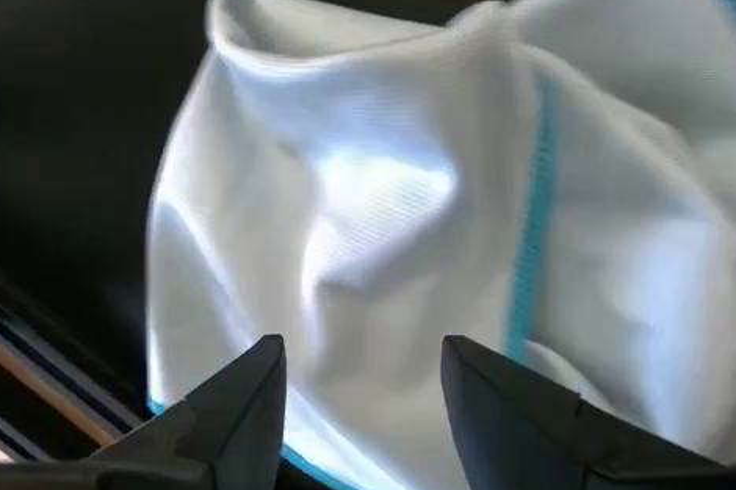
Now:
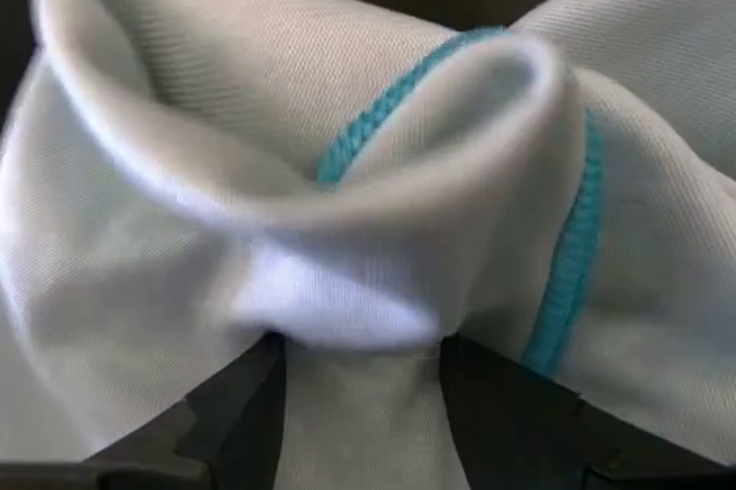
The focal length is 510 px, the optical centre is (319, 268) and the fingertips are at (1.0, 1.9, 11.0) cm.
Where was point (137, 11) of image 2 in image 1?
[257, 29]
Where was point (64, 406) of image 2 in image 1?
[226, 307]
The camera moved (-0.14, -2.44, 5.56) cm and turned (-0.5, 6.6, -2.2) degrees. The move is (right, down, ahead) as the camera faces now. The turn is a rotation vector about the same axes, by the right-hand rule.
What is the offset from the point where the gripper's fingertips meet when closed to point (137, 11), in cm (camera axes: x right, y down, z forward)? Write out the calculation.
Match in image 1: (257, 29)
Lens distortion: small
Without the rotation = (257, 29) rotated by (0.5, -6.6, 2.2) degrees = (206, 15)
Parallax in x = 206 − 137 = 69 px
Pixels from centre = 206 − 319 = -113 px
Depth = (focal length × move right − pixels from centre × move ahead) ÷ parallax = (510 × (-0.14) − (-113) × 5.56) ÷ 69 = (-71.4 − (-628.28)) ÷ 69 = 556.88 ÷ 69 = 8.1 cm
Right of the camera = (x − centre x) × depth ÷ focal length = (137 − 319) × 8.1 ÷ 510 = -2.9 cm
Down from the camera = (y − centre y) × depth ÷ focal length = (11 − 268) × 8.1 ÷ 510 = -4.1 cm
From the fingertips = (right, down, depth) − fingertips = (-2.9, -4.1, 8.1) − (1.0, 1.9, 11.0) = (-3.9, -6.0, -2.9) cm
If I closed now, would that point be between the fingertips? no
